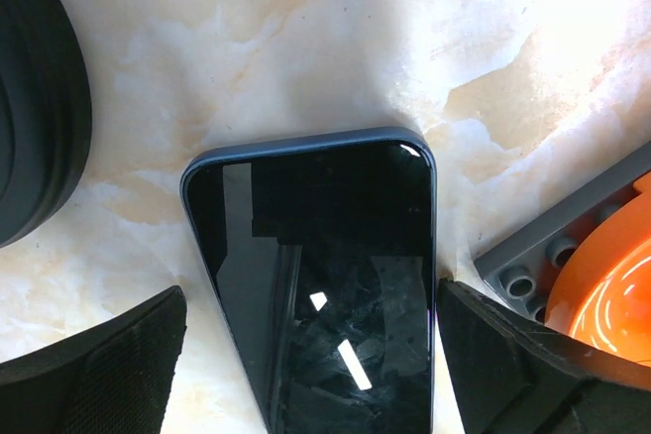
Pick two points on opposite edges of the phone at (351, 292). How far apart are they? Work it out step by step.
Physical span ≈ 7.3 cm
Edges: (222, 309), (435, 282)
Apparent span = √((435 − 222)² + (309 − 282)²) = 215 px
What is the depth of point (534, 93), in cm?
11.3
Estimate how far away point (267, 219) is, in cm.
12.9
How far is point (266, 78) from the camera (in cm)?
11.2
